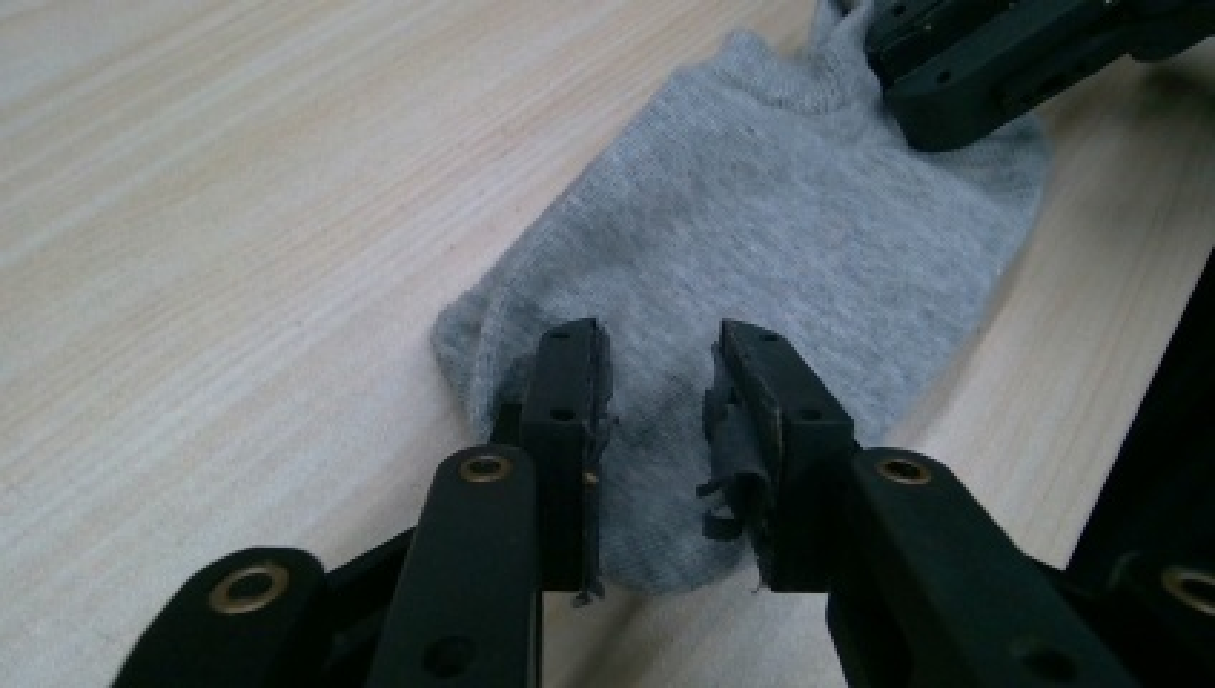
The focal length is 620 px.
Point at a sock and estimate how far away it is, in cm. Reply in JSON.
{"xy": [775, 216], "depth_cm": 14.1}
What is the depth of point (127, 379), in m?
0.113
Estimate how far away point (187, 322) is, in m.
0.119
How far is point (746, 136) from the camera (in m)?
0.147
